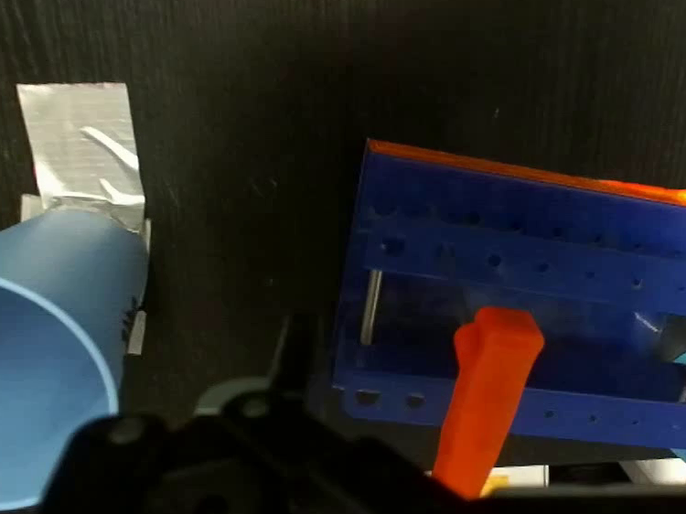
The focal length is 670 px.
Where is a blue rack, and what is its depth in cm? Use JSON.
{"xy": [472, 240], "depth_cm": 26.3}
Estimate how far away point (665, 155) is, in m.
0.347
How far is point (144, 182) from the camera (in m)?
0.324
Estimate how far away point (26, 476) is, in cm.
24.4
